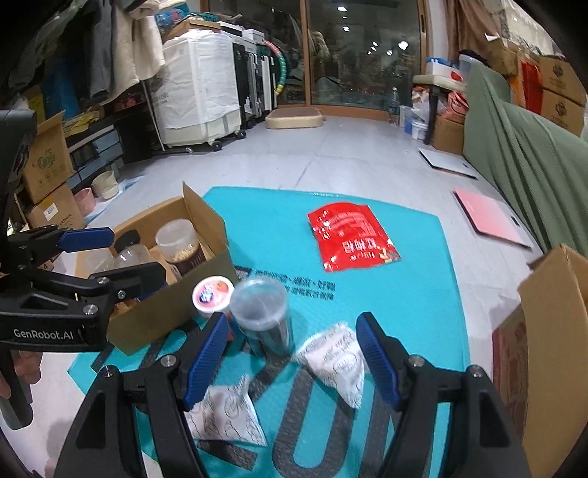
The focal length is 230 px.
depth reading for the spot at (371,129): 1.224 metres.
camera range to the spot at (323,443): 0.183 metres.
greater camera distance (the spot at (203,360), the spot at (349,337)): The spot at (349,337).
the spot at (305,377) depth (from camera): 0.248 metres.
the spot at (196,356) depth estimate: 0.075 metres.
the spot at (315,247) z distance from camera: 0.417 metres.
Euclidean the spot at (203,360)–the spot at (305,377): 0.209 metres.
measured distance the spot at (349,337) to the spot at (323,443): 0.130 metres.
